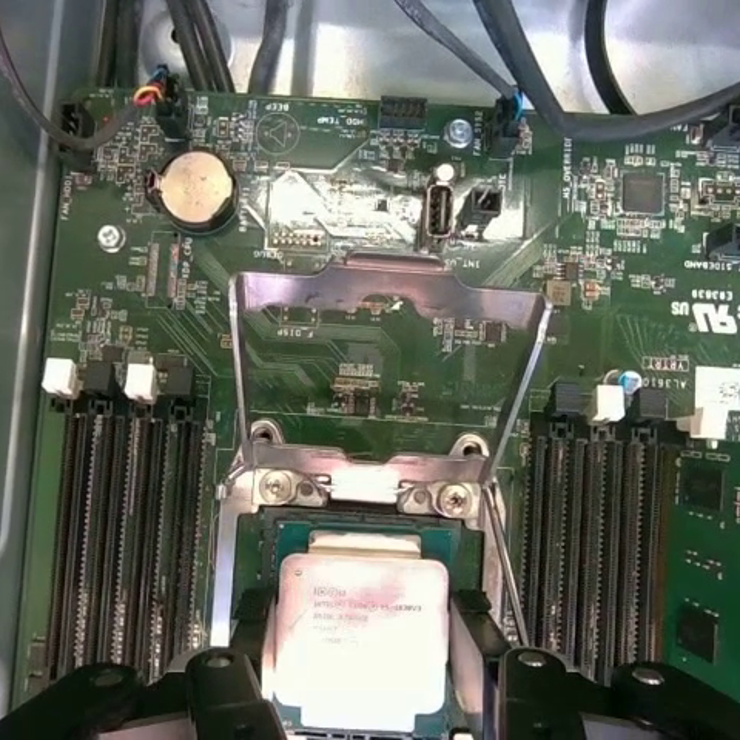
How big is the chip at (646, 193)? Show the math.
Actual size ≈ 1.1 cm
Opposite edges: (622, 193), (663, 193)
Size in the image = 663 − 622 = 41 px
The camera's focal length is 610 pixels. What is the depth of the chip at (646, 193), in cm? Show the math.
Distance = focal length × actual size / size in the image = 610 × 1.1 / 41 = 16.4 cm
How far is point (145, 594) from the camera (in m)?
0.16
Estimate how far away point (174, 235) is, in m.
0.17
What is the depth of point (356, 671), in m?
0.15
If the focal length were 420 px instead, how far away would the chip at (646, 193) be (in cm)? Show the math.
Distance = focal length × actual size / size in the image = 420 × 1.1 / 41 = 11.3 cm
